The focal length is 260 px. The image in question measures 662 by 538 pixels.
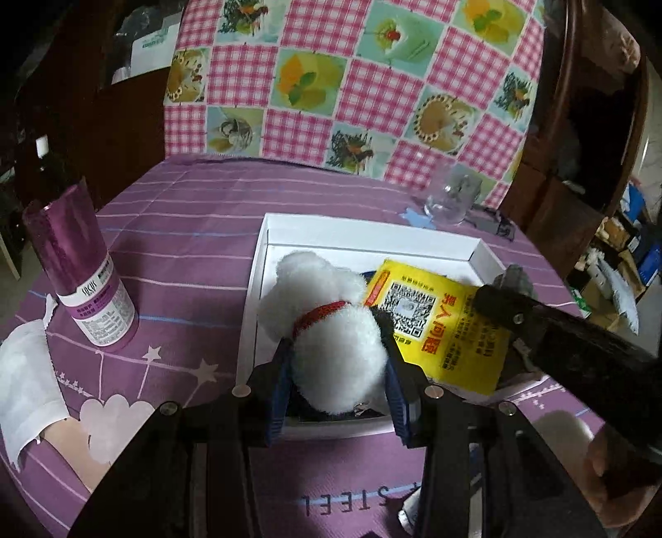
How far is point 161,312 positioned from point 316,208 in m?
0.249

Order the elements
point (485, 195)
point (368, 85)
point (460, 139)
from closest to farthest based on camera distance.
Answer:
point (368, 85)
point (460, 139)
point (485, 195)

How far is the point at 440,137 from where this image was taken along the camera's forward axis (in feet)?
1.295

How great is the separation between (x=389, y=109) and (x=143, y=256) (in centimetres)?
43.2

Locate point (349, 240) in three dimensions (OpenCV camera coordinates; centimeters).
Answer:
(1.4, -4.0, 27.4)

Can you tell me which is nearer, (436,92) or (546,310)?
(546,310)

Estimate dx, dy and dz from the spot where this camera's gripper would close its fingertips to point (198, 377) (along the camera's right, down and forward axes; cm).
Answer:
(-9.8, 3.6, 2.0)

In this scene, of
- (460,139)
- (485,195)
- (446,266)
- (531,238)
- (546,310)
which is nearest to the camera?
(546,310)

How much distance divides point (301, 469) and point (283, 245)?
0.697 feet

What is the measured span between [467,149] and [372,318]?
468mm

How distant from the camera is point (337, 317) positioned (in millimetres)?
102

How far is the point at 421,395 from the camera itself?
7.3 cm

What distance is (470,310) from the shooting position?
14.2 cm

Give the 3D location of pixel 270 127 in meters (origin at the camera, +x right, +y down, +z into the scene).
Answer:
(-0.124, -0.282, 0.404)

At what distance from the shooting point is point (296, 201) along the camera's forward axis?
1.182 feet

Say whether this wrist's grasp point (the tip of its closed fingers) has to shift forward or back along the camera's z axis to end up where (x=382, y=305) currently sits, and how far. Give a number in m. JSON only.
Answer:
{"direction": "forward", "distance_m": 0.029}

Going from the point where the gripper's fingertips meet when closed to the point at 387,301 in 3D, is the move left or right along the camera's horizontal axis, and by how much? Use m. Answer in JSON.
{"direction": "right", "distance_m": 0.033}

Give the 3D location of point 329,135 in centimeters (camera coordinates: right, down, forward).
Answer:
(-1.3, -26.2, 41.7)

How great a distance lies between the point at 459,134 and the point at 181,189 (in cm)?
50.6

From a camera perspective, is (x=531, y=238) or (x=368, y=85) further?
(x=531, y=238)

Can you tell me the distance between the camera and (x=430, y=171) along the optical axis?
0.463m

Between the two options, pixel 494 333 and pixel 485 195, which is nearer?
pixel 494 333

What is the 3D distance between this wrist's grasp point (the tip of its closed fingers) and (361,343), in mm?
36

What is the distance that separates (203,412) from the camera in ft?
0.220

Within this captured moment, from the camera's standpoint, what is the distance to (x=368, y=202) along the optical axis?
0.396 m

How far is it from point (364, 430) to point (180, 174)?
1.661 feet

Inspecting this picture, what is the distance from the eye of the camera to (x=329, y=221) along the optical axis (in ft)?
0.842
